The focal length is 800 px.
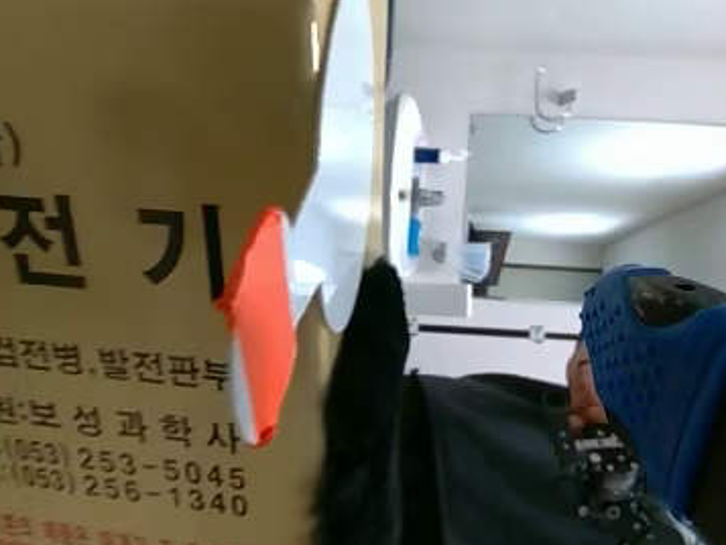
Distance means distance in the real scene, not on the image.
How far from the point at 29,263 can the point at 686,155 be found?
9.485ft

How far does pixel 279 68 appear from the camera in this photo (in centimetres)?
12.7

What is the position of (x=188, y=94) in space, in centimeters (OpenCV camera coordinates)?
(-2.9, -2.9, 13.0)

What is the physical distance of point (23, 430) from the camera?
0.179 m

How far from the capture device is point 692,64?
8.754 ft

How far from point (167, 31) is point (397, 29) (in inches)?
106.94

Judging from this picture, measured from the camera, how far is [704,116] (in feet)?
8.719

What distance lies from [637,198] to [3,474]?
2.959 meters

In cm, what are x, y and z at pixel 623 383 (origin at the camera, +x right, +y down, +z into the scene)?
(3.3, 1.4, 10.2)

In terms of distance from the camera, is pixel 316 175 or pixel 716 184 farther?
pixel 716 184

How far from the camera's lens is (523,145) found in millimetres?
2861

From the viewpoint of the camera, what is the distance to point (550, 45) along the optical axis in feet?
8.862

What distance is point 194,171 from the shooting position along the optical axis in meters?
0.138

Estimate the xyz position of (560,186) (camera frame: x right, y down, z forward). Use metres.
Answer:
(0.718, -0.316, 2.939)

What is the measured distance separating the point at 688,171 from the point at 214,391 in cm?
292.6

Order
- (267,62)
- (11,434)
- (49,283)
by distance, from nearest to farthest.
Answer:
(267,62)
(49,283)
(11,434)

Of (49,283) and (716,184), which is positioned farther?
(716,184)

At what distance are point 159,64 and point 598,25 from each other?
2606mm

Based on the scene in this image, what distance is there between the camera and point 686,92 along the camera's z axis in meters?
2.670

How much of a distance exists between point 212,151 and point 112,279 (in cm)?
3.6

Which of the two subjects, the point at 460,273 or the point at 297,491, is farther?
the point at 460,273

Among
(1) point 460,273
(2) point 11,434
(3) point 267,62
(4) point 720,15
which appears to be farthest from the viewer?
(1) point 460,273

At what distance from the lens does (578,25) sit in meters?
2.521
